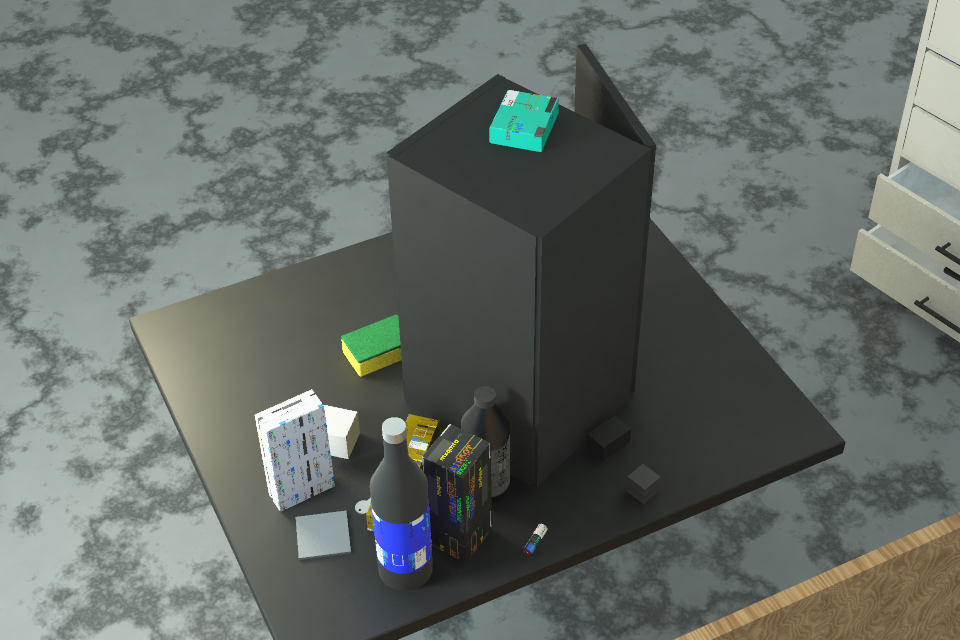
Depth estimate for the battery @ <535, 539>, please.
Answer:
approx. 6.9 ft
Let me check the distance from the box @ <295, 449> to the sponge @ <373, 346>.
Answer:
approx. 1.0 ft
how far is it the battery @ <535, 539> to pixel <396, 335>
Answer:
approx. 1.4 ft
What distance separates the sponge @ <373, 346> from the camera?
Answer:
approx. 7.7 ft
